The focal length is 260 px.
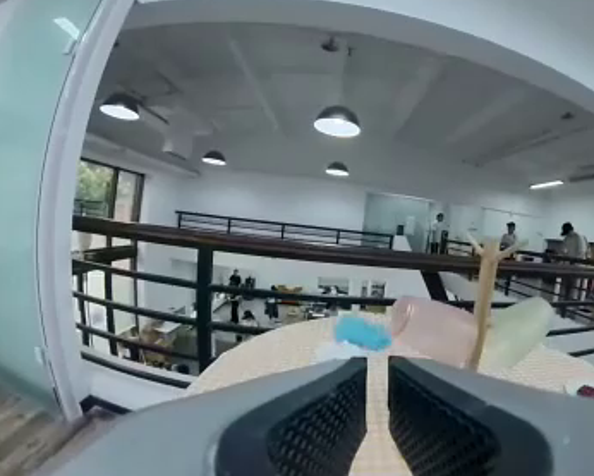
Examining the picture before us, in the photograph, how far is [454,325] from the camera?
263 mm

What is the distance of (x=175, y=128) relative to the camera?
13.806ft

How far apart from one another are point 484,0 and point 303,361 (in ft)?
6.524

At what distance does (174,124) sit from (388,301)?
176.27 inches

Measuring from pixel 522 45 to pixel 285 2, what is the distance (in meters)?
1.325

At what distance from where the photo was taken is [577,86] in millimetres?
830

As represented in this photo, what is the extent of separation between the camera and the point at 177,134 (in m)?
4.260

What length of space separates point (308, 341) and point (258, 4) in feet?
5.151

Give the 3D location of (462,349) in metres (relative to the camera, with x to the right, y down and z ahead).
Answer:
(0.192, 0.142, 0.257)

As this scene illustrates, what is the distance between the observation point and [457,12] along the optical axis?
0.926 meters

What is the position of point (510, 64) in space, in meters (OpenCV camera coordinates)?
(1.149, -1.039, 0.972)

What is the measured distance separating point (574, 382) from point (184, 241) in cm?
148.1

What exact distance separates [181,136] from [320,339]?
458.8 cm

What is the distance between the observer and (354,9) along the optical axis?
102.5cm

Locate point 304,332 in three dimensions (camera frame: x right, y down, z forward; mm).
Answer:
(14, 283, 774)

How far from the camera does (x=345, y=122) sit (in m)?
2.593

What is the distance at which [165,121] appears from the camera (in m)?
4.233

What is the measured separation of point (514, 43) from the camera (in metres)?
0.873
